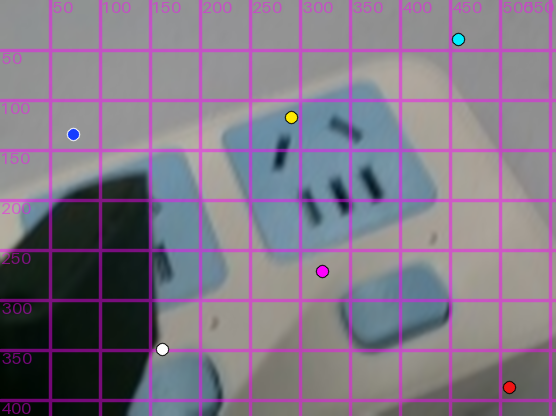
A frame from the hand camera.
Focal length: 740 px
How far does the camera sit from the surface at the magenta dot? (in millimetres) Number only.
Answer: 136
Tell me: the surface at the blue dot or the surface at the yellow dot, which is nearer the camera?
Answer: surface at the yellow dot
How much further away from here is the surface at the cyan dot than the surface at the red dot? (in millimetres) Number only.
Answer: 50
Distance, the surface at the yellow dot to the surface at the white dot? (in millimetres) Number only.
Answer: 55
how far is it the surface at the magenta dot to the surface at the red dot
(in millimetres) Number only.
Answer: 44
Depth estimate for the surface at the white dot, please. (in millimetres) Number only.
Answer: 131
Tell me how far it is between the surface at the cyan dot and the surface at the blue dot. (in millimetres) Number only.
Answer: 102
